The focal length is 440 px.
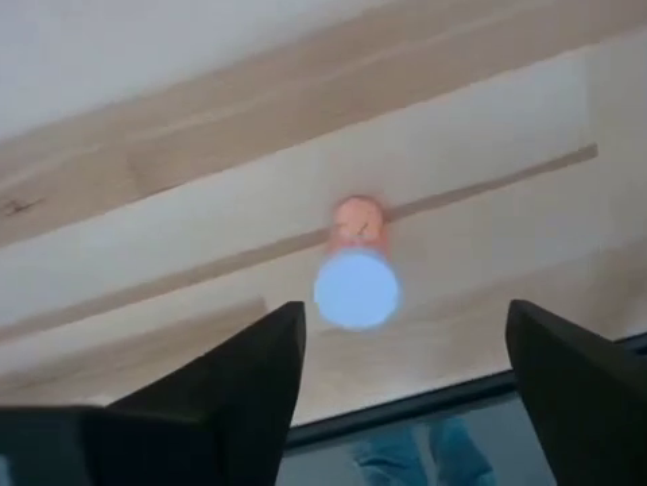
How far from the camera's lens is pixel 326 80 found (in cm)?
16.8

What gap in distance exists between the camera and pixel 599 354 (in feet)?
0.228

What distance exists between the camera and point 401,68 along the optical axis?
0.537 feet

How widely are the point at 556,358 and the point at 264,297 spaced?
0.152m

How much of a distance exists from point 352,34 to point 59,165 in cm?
13.3

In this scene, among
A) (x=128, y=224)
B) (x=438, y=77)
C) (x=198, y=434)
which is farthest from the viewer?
(x=128, y=224)

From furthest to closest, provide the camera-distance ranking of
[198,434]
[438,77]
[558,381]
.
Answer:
[438,77], [558,381], [198,434]

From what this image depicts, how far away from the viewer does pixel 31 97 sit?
183mm

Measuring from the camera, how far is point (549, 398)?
81mm

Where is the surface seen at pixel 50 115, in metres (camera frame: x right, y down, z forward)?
(-0.109, -0.051, 0.185)

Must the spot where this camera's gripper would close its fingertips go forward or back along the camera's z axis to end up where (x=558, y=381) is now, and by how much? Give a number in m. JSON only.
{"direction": "back", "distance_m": 0.030}

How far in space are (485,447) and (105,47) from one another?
0.854 ft

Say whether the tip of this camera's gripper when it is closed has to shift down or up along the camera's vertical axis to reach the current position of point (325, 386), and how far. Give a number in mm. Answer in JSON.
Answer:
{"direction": "down", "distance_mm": 57}

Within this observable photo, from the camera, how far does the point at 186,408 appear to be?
2.34 inches

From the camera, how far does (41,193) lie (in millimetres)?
200

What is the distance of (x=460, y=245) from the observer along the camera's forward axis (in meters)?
0.191

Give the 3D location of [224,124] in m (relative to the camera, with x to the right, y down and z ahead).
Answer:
(-0.039, -0.047, 0.179)

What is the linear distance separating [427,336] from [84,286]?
0.167 m

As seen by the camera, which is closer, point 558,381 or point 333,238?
point 558,381

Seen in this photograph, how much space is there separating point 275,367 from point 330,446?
0.183 metres

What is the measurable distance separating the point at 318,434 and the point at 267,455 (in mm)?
174

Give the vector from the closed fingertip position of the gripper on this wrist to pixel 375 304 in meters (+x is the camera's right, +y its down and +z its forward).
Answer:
(-0.005, 0.001, 0.030)

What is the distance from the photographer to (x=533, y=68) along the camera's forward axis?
0.159 meters

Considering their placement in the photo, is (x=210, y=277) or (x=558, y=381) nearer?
(x=558, y=381)

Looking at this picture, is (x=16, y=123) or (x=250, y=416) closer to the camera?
(x=250, y=416)

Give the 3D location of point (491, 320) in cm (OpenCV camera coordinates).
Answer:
(8.2, 3.8, 20.6)

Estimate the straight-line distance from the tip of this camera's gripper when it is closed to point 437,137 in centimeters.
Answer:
9.3
